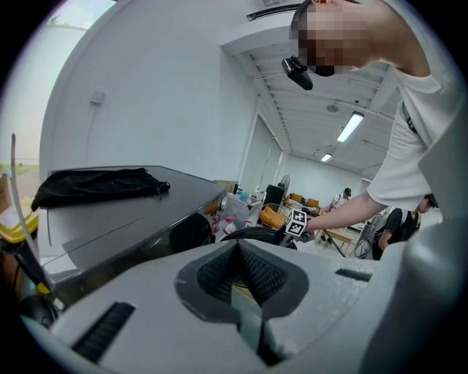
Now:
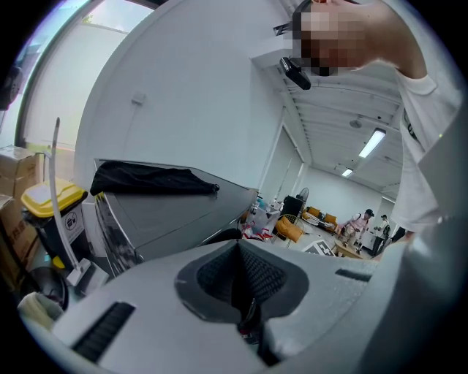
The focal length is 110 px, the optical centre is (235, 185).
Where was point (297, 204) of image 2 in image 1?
[280, 192]
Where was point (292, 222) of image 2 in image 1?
[276, 210]
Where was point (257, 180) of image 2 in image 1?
[236, 172]
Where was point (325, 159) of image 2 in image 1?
[304, 146]
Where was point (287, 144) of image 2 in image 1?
[264, 133]
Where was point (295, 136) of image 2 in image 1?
[272, 125]
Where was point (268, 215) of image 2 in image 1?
[249, 206]
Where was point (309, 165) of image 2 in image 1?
[289, 153]
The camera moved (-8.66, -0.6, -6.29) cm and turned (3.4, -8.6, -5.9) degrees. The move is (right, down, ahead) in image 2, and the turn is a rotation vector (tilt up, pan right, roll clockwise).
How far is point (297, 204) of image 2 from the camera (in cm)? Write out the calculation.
In image 1: (280, 192)
Lens distortion: too large to triangulate
Estimated depth ≈ 236.8 cm
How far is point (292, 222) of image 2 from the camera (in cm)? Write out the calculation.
In image 1: (276, 210)
Lens distortion: too large to triangulate
Estimated depth ≈ 233.9 cm
